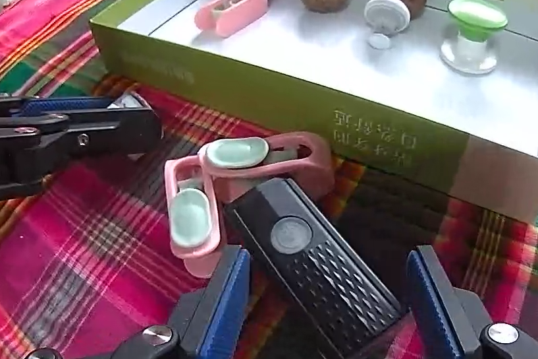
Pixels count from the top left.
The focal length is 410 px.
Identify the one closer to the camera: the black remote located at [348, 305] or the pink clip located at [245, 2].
Closer: the black remote
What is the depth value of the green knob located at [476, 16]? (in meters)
Its depth is about 0.189 m.
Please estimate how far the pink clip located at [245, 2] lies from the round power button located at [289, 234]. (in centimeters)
Roughly 16.6 cm.
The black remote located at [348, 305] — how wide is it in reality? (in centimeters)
About 2.2 cm.
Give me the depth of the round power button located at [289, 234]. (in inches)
Its depth is about 4.6 in.
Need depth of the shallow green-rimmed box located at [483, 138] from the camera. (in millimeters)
128 mm from the camera.
